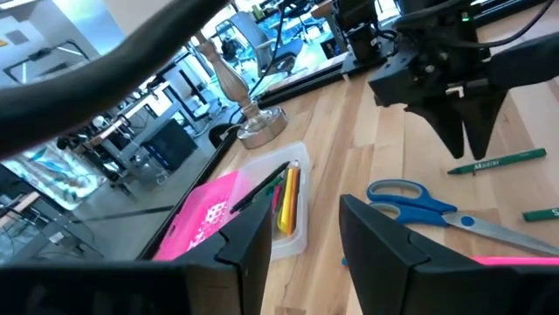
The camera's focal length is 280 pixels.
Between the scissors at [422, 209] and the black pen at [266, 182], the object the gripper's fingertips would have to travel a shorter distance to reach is the scissors.
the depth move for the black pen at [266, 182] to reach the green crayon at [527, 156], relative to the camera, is closer
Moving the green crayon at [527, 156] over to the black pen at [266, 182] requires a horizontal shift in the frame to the left.
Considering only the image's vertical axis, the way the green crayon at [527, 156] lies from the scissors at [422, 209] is up.
